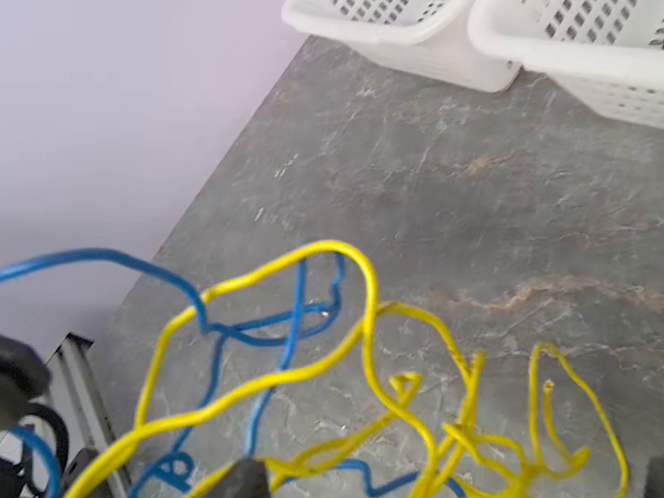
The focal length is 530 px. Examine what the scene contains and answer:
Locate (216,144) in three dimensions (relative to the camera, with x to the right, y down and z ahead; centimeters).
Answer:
(-14.8, -13.8, 77.0)

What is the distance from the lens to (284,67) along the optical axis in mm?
784

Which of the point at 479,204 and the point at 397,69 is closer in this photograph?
the point at 479,204

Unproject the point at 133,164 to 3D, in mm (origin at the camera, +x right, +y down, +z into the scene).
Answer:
(-236, -104, 730)

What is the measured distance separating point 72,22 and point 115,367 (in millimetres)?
362

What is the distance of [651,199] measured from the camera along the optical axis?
26.7 centimetres

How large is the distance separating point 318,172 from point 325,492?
0.282 metres

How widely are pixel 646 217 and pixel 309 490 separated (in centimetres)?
26.0

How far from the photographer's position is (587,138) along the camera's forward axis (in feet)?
1.040

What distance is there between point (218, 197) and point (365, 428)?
0.398m

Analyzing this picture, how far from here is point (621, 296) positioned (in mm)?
259

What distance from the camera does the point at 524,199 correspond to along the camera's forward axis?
1.097 feet

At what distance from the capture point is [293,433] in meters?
0.400

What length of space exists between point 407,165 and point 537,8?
17.5 cm

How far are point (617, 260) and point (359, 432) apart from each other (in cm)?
18.8

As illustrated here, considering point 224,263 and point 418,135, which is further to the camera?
point 224,263

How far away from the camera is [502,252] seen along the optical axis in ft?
1.082

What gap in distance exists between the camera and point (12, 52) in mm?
645

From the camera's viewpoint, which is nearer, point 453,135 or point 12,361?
point 12,361

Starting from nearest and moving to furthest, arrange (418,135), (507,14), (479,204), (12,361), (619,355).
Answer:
(12,361) → (619,355) → (507,14) → (479,204) → (418,135)

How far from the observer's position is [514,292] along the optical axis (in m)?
0.311

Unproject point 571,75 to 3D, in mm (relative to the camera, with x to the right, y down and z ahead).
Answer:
(108, -73, 215)

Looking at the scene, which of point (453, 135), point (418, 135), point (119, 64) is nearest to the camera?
point (453, 135)
